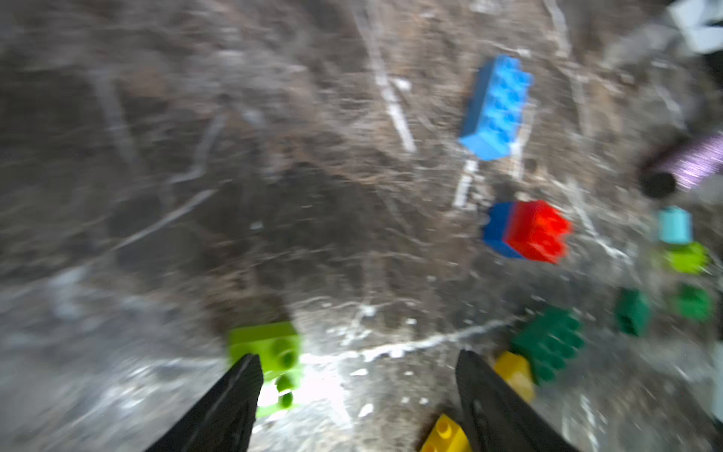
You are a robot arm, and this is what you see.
Input: gap between jaw tips and the lime brick at column 266, row 344, in mm? No need to be exact.
Output: 44 mm
